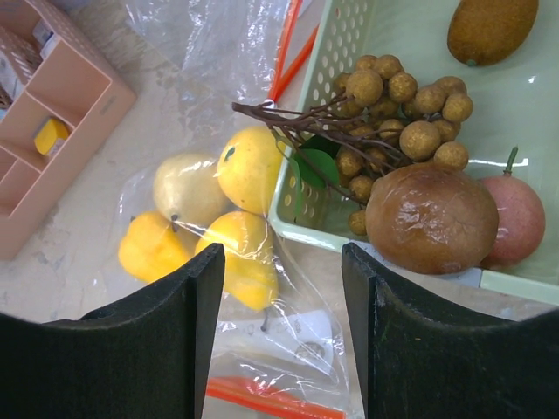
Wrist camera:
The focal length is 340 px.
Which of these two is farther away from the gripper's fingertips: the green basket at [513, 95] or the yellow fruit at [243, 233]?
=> green basket
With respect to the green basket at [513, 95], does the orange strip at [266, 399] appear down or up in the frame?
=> down
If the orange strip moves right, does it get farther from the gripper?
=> no
